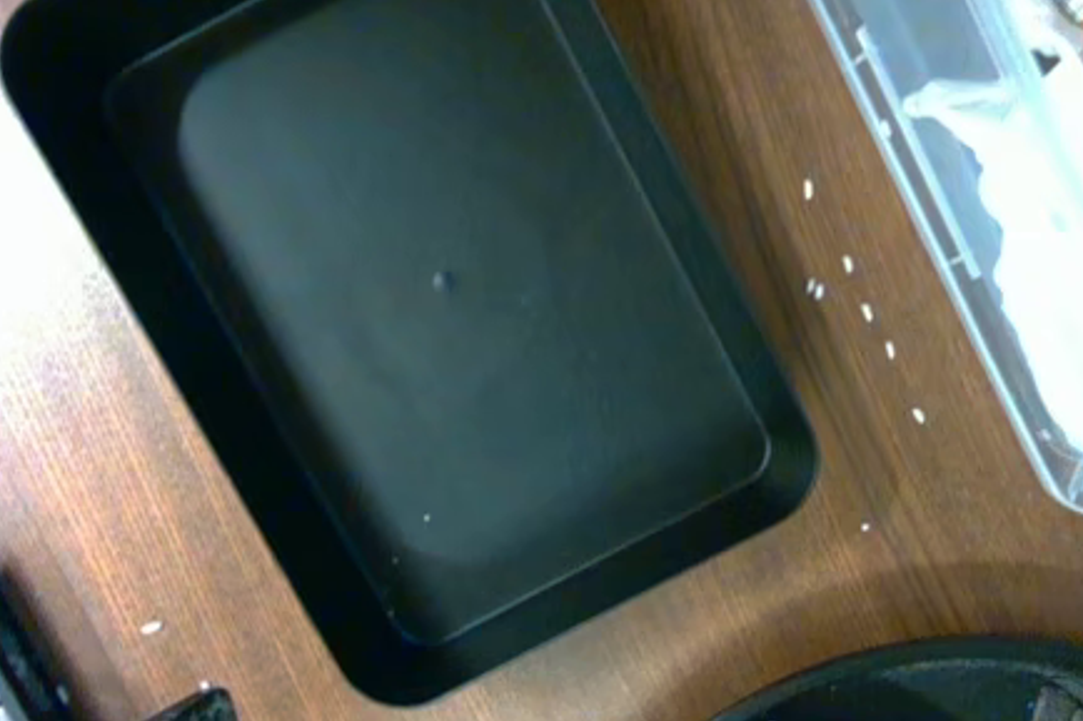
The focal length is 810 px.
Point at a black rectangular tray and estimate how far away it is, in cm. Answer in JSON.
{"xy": [368, 170], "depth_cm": 30.8}
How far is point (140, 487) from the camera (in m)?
0.317
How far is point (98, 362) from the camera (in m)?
0.312
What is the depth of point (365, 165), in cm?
30.8
